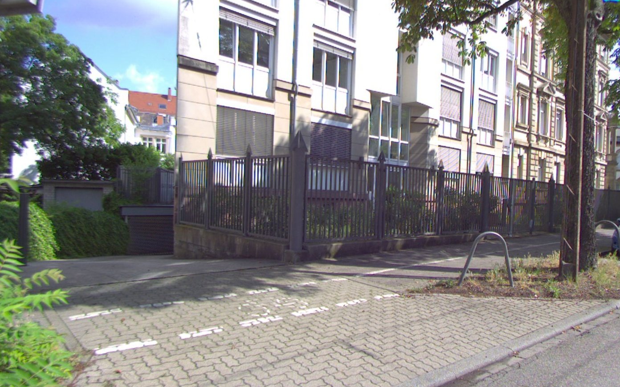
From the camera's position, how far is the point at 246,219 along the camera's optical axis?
1020 centimetres

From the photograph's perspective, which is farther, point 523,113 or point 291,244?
point 523,113

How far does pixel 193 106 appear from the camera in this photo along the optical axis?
1356 cm

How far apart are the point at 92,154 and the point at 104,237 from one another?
12857 mm

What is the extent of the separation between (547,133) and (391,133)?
46.9ft

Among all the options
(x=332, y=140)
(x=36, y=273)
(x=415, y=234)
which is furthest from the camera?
(x=332, y=140)

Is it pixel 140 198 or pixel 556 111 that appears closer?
pixel 140 198

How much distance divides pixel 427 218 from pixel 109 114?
28.7 meters

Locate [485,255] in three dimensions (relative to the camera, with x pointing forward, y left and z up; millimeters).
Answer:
(9824, -4037, -1373)

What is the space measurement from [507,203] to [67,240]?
14.3 metres

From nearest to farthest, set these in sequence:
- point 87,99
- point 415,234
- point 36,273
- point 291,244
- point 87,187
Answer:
point 36,273 < point 291,244 < point 415,234 < point 87,187 < point 87,99

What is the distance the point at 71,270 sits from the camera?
7.79m

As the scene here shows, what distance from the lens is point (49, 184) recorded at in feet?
82.8

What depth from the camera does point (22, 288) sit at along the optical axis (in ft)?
19.7

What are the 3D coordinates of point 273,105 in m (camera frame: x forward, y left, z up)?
(15.35, 1.20, 2.89)

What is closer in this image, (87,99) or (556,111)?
(87,99)

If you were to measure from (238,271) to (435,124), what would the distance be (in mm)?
16333

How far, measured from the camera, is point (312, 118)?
54.1ft

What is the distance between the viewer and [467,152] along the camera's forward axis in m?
23.2

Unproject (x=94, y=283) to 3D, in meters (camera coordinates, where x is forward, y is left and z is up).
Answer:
(6.43, 2.98, -1.21)

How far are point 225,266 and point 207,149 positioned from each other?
6521 millimetres

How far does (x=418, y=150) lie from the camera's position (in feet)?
68.8

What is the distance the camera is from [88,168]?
99.8 feet
